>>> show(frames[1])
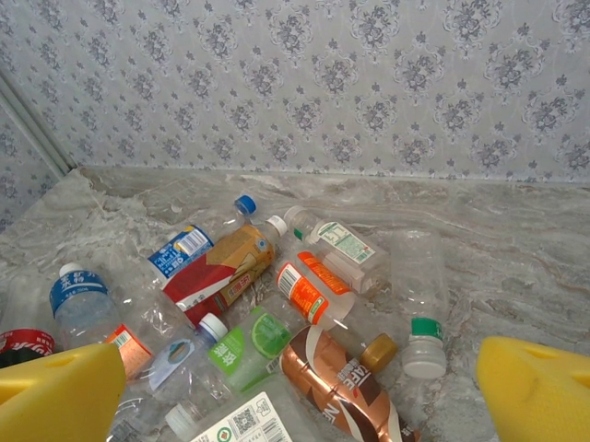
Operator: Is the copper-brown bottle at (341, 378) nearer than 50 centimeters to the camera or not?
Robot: yes
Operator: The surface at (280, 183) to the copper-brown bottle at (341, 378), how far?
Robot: 38.3 centimeters
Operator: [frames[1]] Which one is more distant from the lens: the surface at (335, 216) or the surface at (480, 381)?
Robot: the surface at (335, 216)
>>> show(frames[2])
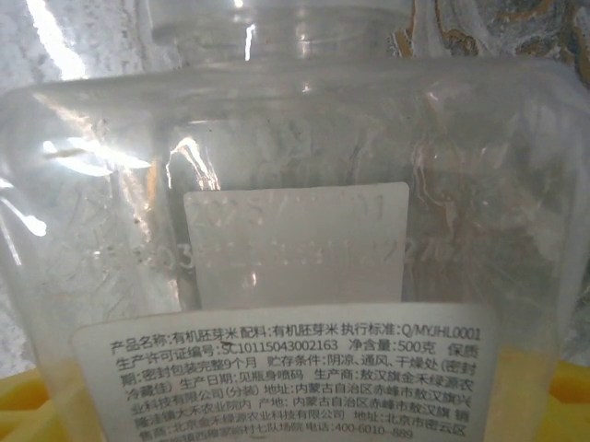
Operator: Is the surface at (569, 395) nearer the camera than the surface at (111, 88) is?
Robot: yes
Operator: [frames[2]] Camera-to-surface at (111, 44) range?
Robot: 8.9 centimeters
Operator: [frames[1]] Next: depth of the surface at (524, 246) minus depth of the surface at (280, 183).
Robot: -18.2 centimeters
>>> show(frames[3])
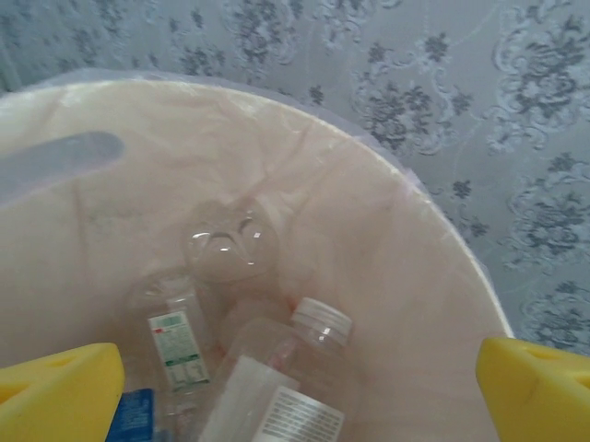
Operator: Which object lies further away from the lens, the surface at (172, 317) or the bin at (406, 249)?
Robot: the surface at (172, 317)
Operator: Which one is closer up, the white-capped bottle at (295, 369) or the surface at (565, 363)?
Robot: the surface at (565, 363)
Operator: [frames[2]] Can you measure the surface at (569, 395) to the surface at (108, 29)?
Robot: 12.8 centimeters
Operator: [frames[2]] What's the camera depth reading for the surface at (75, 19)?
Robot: 8.7 centimeters
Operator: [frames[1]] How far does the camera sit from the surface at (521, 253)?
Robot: 44.8 centimeters
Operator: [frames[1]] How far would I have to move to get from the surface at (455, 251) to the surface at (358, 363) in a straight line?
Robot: 21.9 centimeters
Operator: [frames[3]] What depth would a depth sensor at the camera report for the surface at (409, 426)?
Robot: 19.2 centimeters
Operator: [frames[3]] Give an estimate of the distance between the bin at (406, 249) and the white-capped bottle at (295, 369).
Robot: 11.0 centimeters
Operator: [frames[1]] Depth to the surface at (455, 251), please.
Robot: 46.8 centimeters
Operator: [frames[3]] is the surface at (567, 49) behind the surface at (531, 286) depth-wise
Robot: no
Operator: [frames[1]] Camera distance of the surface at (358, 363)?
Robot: 33.7 centimeters
